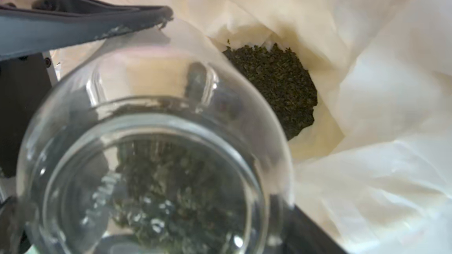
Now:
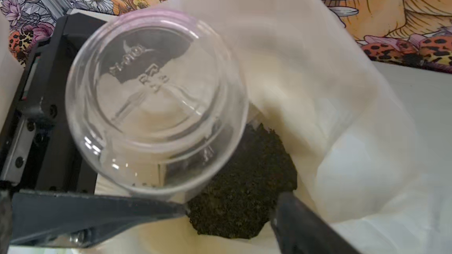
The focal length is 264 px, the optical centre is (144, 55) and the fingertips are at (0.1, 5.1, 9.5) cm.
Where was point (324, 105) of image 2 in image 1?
[344, 13]
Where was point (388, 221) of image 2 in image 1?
[429, 142]
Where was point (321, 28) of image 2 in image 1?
out of view
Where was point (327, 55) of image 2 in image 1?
out of view
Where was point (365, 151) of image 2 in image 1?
[397, 58]
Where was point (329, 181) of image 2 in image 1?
[354, 95]
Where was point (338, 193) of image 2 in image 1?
[364, 109]
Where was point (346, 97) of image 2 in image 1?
out of view
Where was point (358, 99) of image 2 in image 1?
out of view
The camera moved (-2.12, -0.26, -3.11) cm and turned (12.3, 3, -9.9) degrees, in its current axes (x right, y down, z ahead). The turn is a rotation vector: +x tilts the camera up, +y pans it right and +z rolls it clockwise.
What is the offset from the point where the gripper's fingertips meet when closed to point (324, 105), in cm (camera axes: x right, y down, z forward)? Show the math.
Match in image 1: (344, 13)
Lens distortion: small
Without the rotation = (344, 13) rotated by (-12.3, -3, 9.9) degrees = (323, 103)
Disparity in y = 103 − 105 = -2 px, too small to triangulate
Depth ≈ 25.1 cm
Right of the camera ≈ 17.1 cm
Down from the camera ≈ 4.4 cm
From the fingertips = (right, down, depth) − fingertips = (17.1, 4.4, 25.1) − (0.1, 5.1, 9.5) = (17.0, -0.7, 15.6) cm
Between the fingers? no
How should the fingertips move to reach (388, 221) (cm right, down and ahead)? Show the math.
Match in image 1: (429, 142)
Lens distortion: small, but non-square pixels can throw off triangulation
Depth ≈ 14.8 cm
Right of the camera ≈ 13.8 cm
Down from the camera ≈ 8.7 cm
From the fingertips = (right, down, depth) − fingertips = (13.8, 8.7, 14.8) − (0.1, 5.1, 9.5) = (13.7, 3.6, 5.3) cm
Between the fingers? no
